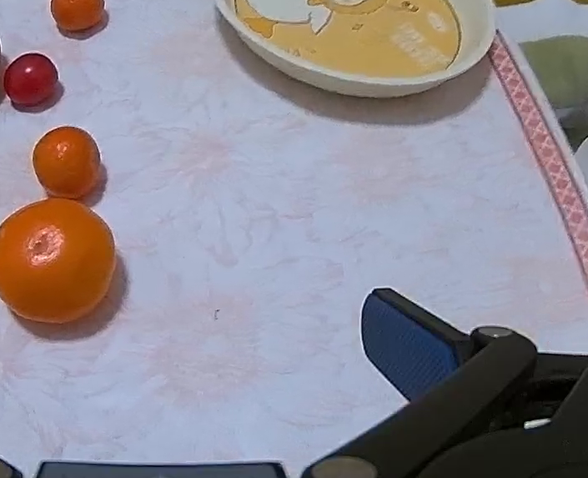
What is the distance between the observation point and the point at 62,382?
0.869ft

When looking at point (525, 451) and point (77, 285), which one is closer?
point (525, 451)

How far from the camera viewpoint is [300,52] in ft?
1.28

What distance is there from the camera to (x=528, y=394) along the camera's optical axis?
3.61 inches

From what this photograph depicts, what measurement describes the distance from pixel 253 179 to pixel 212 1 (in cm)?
15.8

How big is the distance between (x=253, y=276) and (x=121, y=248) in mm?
68

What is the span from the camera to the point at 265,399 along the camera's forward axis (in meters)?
0.28

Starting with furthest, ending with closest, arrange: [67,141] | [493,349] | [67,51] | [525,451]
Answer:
[67,51]
[67,141]
[493,349]
[525,451]

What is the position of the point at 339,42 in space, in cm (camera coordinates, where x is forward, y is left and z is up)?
(40.1, -3.3, 12.9)

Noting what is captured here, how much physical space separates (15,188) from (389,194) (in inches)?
8.16

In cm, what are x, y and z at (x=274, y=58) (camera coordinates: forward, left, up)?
(35.2, 1.0, 10.4)

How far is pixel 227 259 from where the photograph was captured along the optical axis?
0.31 m

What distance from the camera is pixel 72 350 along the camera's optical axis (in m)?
0.27

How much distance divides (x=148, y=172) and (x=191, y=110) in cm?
5.2

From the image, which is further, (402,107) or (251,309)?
(402,107)

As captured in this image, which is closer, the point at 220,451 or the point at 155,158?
the point at 220,451

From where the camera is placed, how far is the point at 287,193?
0.34 m

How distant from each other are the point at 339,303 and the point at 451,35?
0.737 ft

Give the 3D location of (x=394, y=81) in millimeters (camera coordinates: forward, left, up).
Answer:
(348, -60, 88)

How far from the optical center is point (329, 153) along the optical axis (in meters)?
0.36

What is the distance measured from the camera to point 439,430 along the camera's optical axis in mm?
73

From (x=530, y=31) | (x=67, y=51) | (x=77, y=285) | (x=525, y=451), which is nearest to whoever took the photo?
(x=525, y=451)

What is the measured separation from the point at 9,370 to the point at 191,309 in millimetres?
91
